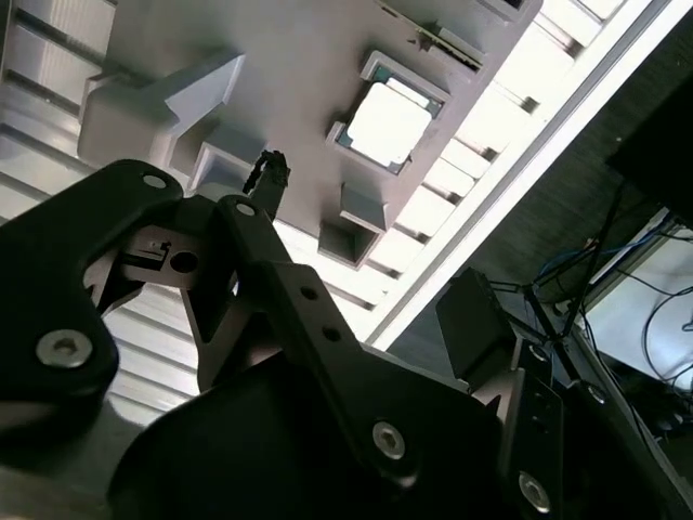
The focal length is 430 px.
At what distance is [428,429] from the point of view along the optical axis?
0.078 m

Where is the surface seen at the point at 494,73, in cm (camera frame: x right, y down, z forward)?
(9.3, -11.4, 26.5)

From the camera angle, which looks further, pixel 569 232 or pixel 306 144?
pixel 569 232

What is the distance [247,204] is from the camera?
0.117 meters

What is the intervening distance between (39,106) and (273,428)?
1.058ft

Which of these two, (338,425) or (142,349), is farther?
(142,349)

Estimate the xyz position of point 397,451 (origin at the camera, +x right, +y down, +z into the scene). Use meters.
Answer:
(0.008, 0.030, 0.065)

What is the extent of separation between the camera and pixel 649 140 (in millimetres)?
1073

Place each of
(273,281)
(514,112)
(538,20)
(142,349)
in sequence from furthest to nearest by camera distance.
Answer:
1. (142,349)
2. (514,112)
3. (538,20)
4. (273,281)

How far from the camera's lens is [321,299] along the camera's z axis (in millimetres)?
89

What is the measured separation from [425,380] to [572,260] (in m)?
1.255

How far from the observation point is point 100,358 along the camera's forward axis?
6.1 cm

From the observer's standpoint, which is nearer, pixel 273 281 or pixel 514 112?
pixel 273 281

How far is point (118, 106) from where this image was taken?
0.477 feet

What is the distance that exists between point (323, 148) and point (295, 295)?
0.736 feet

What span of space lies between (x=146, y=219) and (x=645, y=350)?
1.634 m

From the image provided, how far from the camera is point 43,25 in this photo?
0.263 meters

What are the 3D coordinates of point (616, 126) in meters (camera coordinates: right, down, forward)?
(0.709, -0.341, 1.107)

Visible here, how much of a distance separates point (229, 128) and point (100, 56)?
9.1cm

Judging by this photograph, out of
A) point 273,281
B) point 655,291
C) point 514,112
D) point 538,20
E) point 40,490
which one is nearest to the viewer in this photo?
point 40,490

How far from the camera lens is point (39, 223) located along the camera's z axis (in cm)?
7.6

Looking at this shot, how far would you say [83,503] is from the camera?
53 mm

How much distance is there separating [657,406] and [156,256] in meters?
1.987
